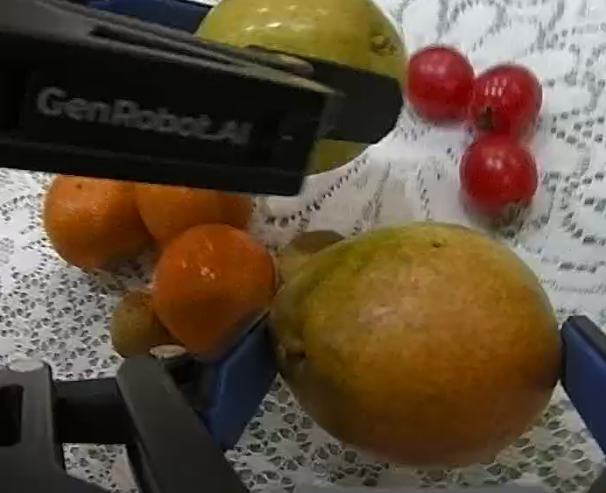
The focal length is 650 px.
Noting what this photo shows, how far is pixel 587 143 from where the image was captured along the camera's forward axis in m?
0.240

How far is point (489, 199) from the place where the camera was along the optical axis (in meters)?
0.224

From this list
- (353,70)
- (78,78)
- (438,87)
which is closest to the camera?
(78,78)

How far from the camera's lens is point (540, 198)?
23.5 cm

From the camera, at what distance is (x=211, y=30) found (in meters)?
0.175

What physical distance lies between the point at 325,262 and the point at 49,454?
7.4 centimetres

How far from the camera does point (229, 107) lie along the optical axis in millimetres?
100

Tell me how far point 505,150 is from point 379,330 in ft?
0.425

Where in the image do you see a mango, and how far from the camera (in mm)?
[419,341], 115 mm

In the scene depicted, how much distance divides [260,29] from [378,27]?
3.3 cm

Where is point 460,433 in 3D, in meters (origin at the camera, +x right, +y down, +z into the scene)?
(0.028, 0.036, 0.118)

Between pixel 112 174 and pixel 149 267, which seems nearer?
pixel 112 174

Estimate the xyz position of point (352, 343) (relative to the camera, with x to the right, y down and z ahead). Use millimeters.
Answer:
(9, 18, 119)

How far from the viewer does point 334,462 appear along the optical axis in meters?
0.207

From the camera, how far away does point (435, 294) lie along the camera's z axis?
11.8cm

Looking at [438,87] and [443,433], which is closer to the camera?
[443,433]

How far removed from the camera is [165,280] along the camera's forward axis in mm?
217
